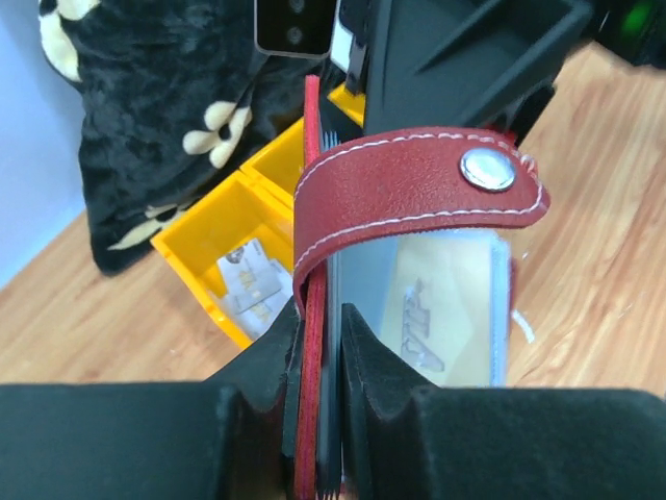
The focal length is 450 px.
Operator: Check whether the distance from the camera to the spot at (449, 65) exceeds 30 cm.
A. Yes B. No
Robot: B
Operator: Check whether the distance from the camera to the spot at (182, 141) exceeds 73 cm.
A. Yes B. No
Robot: B
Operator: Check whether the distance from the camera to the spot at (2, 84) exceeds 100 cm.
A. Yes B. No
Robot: B
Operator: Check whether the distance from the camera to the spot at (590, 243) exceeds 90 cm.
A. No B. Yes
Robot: A
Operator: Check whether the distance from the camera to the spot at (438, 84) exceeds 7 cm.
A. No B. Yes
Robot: B
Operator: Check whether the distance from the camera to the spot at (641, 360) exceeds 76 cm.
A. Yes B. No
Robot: B
